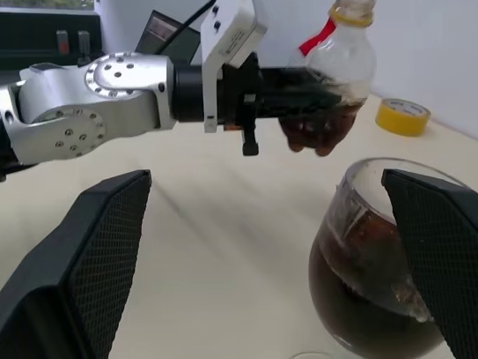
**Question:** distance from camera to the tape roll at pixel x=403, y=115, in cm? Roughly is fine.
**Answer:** That's 62 cm.

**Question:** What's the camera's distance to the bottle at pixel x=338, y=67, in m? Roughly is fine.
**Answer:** Close to 0.27 m.

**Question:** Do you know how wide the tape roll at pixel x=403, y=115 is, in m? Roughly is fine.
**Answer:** My estimate is 0.09 m.

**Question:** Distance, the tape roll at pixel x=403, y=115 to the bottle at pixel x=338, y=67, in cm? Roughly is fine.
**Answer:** It's about 42 cm.

